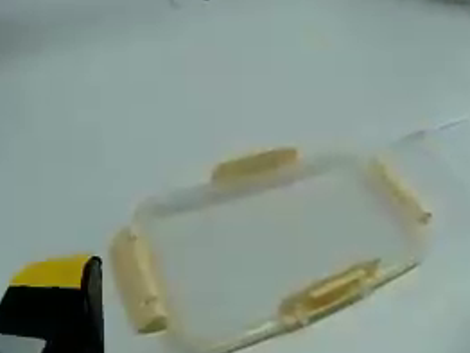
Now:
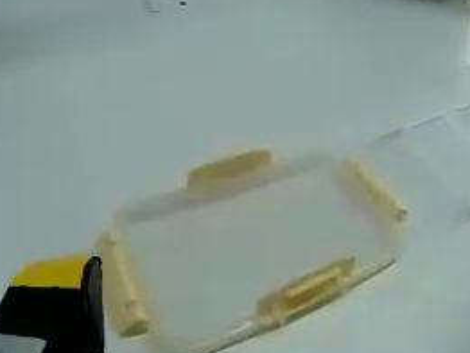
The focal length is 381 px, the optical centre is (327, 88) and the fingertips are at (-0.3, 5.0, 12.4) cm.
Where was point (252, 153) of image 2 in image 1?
[276, 151]
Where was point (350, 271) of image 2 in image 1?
[374, 272]
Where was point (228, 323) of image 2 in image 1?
[248, 322]
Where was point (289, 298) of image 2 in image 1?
[312, 299]
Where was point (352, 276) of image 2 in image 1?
[376, 278]
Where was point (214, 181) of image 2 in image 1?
[238, 178]
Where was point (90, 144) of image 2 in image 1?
[113, 137]
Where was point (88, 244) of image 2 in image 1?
[107, 239]
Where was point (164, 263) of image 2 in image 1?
[186, 260]
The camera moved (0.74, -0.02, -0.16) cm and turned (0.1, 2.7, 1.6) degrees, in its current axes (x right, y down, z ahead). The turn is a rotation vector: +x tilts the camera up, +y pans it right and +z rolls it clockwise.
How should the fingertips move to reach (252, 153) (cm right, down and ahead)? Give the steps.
In image 1: (276, 151)
Lens distortion: small
With the camera's turn undone = (276, 151) rotated by (-0.1, -2.7, -1.6) degrees = (259, 154)
Parallax in x = 259 − 252 = 7 px, too small to triangulate
Depth ≈ 24.6 cm
Right of the camera ≈ -5.0 cm
Down from the camera ≈ 4.3 cm
From the fingertips = (right, down, depth) − fingertips = (-5.0, 4.3, 24.6) − (-0.3, 5.0, 12.4) = (-4.7, -0.7, 12.2) cm
If I closed now, would that point be between the fingertips? no
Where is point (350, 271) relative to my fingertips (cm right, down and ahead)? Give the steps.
In image 1: (374, 272)
Lens distortion: too large to triangulate
Depth ≈ 20.9 cm
Right of the camera ≈ 1.4 cm
Down from the camera ≈ 11.0 cm
From the fingertips = (right, down, depth) − fingertips = (1.4, 11.0, 20.9) − (-0.3, 5.0, 12.4) = (1.7, 6.0, 8.5) cm
If I closed now, would that point be between the fingertips? no
